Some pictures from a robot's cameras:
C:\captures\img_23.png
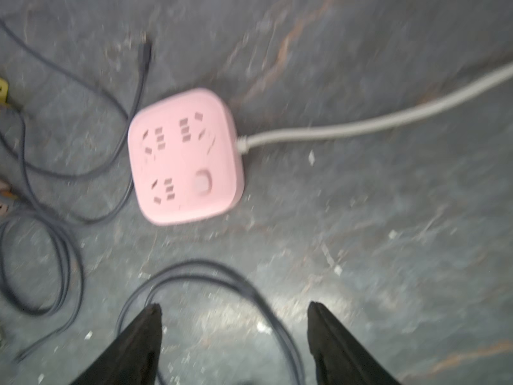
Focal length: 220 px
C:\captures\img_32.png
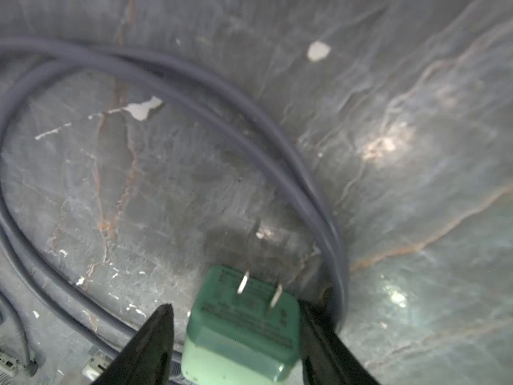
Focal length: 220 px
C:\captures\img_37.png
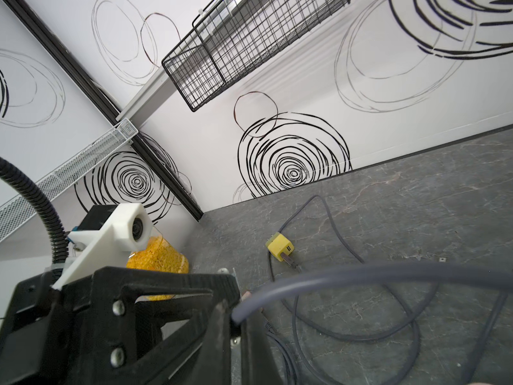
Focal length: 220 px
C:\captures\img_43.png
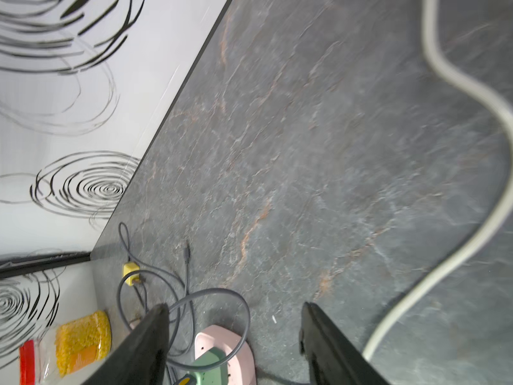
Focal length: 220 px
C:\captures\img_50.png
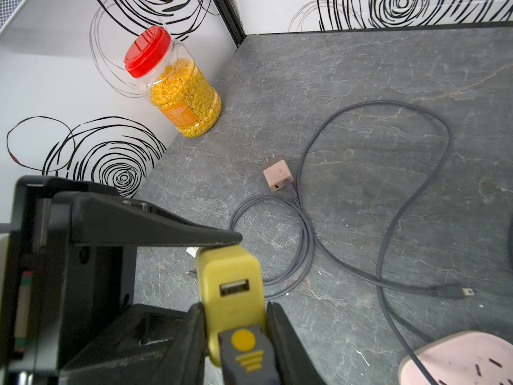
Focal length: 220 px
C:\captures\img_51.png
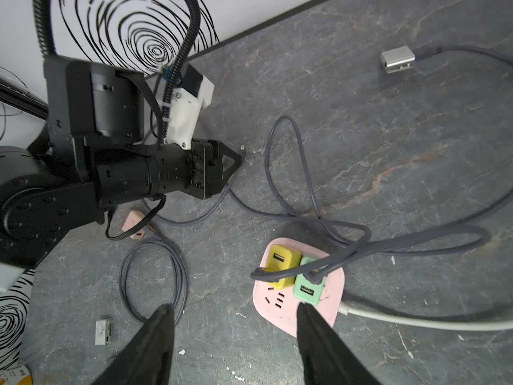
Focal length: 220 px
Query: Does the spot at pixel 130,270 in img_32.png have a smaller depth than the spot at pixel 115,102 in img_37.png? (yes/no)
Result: yes
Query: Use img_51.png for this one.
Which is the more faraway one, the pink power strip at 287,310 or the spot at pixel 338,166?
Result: spot at pixel 338,166
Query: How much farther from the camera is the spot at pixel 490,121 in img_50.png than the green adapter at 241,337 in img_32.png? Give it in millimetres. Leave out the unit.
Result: 221
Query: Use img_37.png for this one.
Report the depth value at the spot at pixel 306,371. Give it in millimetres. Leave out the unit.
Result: 288
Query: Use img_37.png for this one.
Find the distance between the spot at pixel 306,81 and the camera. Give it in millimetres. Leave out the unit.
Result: 486
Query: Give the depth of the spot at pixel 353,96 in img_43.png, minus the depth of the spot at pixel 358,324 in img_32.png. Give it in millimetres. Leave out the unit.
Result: 120
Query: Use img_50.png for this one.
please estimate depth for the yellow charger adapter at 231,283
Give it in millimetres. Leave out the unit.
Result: 87
